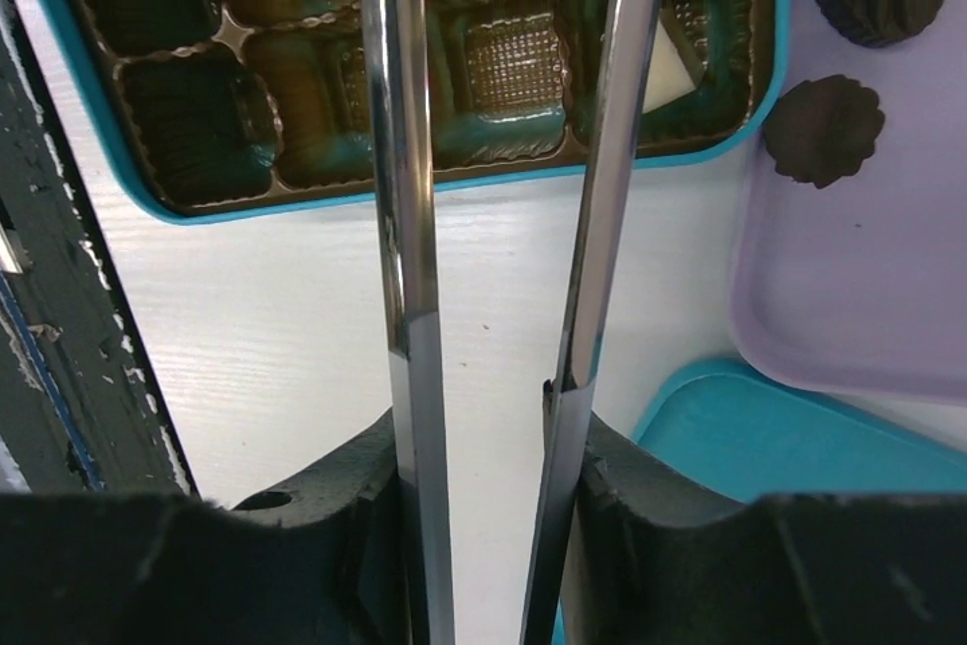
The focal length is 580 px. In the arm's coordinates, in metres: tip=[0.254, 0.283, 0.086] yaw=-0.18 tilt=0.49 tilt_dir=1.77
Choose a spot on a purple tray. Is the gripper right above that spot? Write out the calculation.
Purple tray: at (899, 274)
Where the gripper would land: (532, 283)
Error right in the picture ≈ 0.119 m
Error up in the picture ≈ 0.015 m
Picture right, in the arm's axes = (cos(yaw), sin(yaw)) = (cos(-0.18), sin(-0.18)) = (0.984, -0.179)
Picture up, in the arm's axes = (-sin(yaw), cos(yaw)) = (0.179, 0.984)
Move = error right * picture right + error up * picture up = 0.119 * (0.984, -0.179) + 0.015 * (0.179, 0.984) = (0.120, -0.007) m
New position = tip + move = (0.254, 0.283) + (0.120, -0.007) = (0.374, 0.276) m
Distance to move = sqrt(0.120^2 + (-0.007)^2) = 0.120 m
Lined up (within 0.02 m)? 0.120 >= 0.02, so no
